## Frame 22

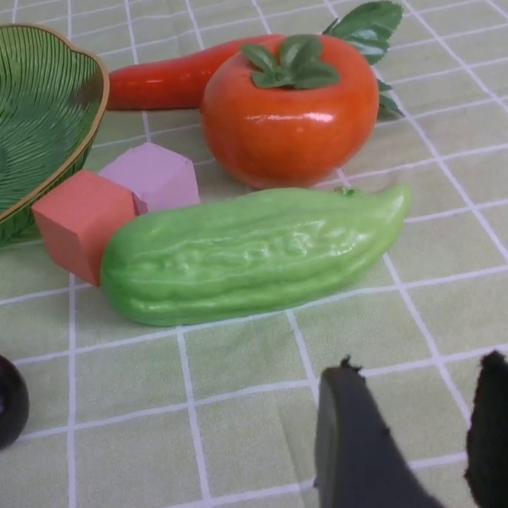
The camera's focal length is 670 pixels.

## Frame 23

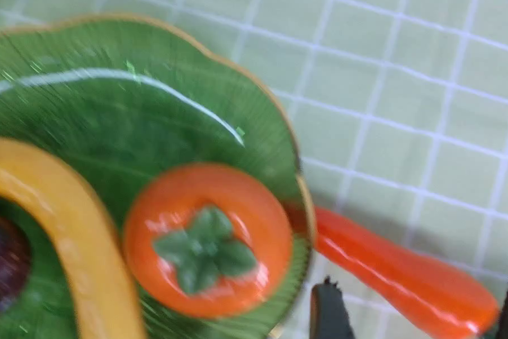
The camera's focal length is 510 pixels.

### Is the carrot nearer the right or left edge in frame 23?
Right.

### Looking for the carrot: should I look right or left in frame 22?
Left.

